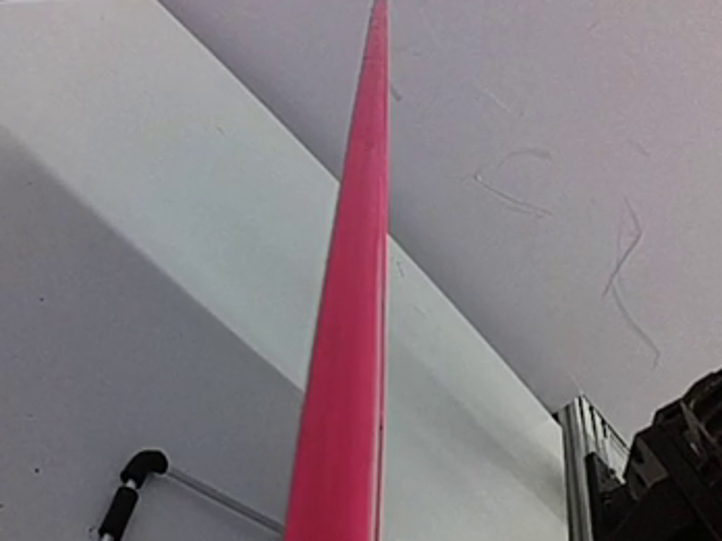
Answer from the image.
Can you tell how far the surface at (210,171) is from the camera?
Options: 568 millimeters | 1266 millimeters | 381 millimeters | 848 millimeters
568 millimeters
what is distance of the surface at (144,486) to the camera
Options: 311 millimeters | 181 millimeters
311 millimeters
How far is the surface at (233,517) away from the surface at (144,486)?
Options: 15 millimeters | 53 millimeters | 28 millimeters
53 millimeters
